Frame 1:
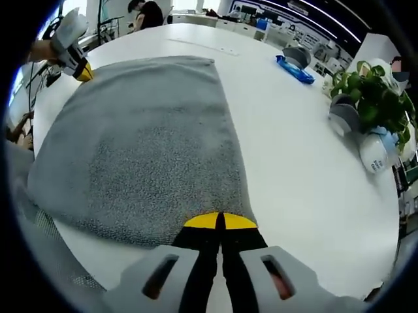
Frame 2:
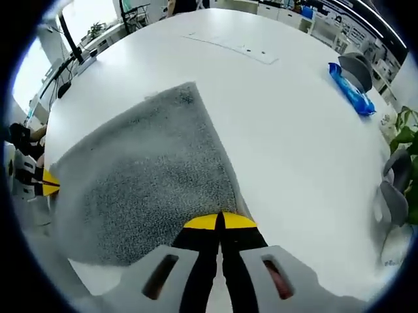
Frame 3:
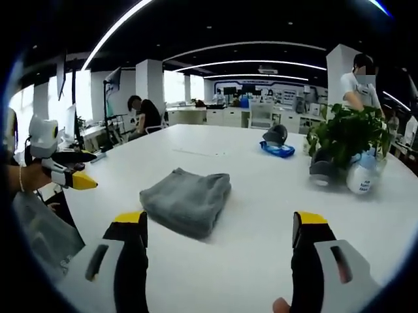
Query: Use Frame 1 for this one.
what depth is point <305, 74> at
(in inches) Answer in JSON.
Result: {"value_in": 14.5}
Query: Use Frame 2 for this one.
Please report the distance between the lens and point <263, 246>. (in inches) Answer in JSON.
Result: {"value_in": 2.3}
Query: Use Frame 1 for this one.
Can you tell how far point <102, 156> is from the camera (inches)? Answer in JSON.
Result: {"value_in": 4.2}
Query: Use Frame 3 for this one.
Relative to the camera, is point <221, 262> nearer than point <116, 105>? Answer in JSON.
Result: {"value": true}
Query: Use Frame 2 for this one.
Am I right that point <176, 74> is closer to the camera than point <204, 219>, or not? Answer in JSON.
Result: {"value": false}
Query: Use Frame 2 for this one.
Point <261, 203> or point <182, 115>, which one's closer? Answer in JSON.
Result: {"value": "point <261, 203>"}
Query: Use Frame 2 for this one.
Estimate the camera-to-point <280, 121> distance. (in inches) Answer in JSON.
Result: {"value_in": 6.5}
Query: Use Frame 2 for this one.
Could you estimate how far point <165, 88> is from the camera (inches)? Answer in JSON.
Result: {"value_in": 7.6}
